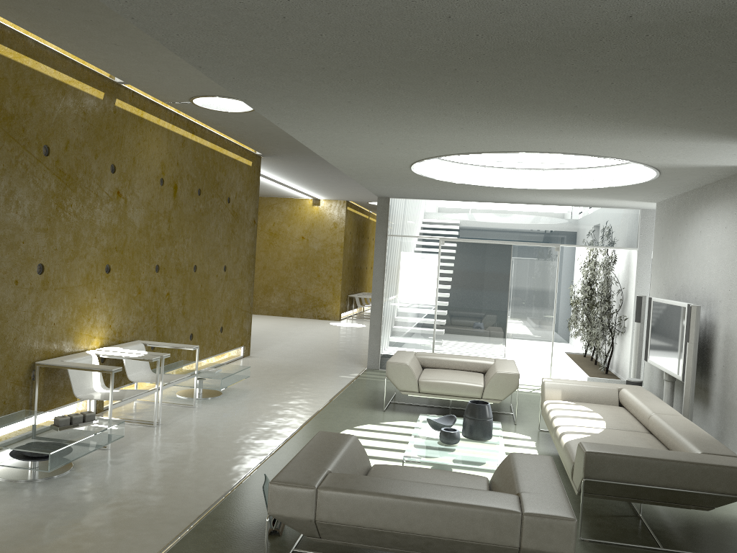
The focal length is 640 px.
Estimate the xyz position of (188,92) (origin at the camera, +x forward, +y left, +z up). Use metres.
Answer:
(6.55, 1.84, 1.89)

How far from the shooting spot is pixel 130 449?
5317 millimetres

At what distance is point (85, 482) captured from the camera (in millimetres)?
4532

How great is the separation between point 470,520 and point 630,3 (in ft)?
7.53

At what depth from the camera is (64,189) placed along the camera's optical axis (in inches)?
222

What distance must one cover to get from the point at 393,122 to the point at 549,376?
614 cm

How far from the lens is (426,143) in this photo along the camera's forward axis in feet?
17.5

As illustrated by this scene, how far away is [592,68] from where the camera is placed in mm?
3136

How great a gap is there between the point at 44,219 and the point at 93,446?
202cm

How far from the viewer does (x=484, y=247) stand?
31.7 feet

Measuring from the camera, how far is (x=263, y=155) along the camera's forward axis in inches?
411

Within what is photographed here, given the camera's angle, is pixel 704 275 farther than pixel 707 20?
Yes

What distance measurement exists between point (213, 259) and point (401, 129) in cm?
482

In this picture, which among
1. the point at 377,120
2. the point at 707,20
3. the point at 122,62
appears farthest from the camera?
the point at 122,62

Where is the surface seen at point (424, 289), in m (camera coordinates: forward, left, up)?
(9.88, -0.87, -0.21)

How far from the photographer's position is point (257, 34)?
294 centimetres

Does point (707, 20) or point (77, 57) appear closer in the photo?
point (707, 20)

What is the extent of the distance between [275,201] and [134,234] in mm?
10980

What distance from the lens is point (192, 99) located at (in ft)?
22.3

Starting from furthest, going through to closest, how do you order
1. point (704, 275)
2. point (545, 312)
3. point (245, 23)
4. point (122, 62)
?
point (545, 312) > point (704, 275) > point (122, 62) > point (245, 23)

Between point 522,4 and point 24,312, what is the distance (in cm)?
462

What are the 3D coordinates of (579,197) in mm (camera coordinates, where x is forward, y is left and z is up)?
(8449, -2796, 1043)

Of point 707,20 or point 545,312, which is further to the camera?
point 545,312
